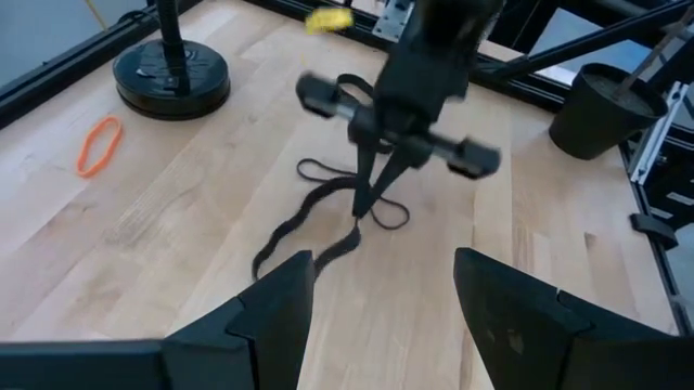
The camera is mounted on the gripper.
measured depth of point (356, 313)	30.9 cm
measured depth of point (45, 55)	161.6 cm
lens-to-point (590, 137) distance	48.5 cm
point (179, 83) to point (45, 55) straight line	180.6 cm
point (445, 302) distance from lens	33.2 cm
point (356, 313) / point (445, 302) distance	8.8 cm
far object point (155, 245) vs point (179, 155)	point (179, 155)
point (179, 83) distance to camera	39.8 cm
